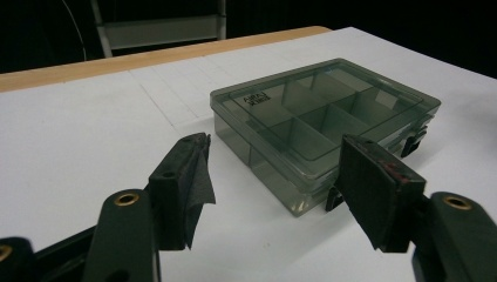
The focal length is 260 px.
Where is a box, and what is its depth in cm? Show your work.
Pixel: (327, 111)
Edge pixels: (240, 158), (439, 106)
Size in pixels = √((439 - 240)² + (158 - 106)²) = 206 px
True size ≈ 20.6 cm
Distance from the camera = focal length × true size / size in pixels = 260 × 20.6 / 206 = 26.0 cm
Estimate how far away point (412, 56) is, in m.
0.516
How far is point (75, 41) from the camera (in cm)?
137.1
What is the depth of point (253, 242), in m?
0.179
